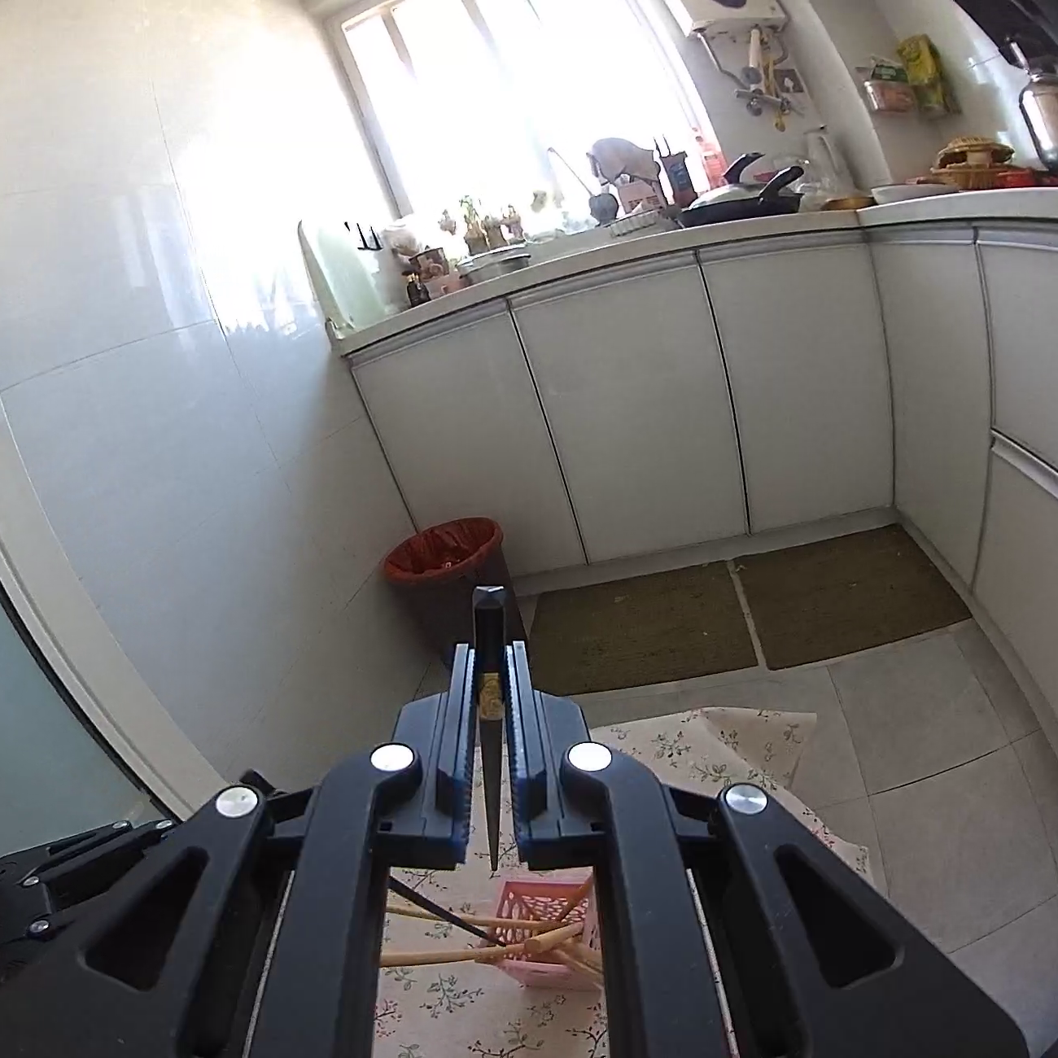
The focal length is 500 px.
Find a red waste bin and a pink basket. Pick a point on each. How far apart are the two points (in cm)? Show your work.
Red waste bin: at (429, 592), depth ≈ 97.8 cm
Pink basket: at (524, 898), depth ≈ 31.7 cm
Offset in the image plane ≈ 22.6 cm
Depth offset = 97.8 − 31.7 = 66.1 cm
Straight-line distance = √(offset in the image plane² + depth offset²) = √(22.6² + 66.1²) = 69.9 cm
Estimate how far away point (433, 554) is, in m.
1.165
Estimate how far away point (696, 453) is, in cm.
101.2
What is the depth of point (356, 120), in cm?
126.4
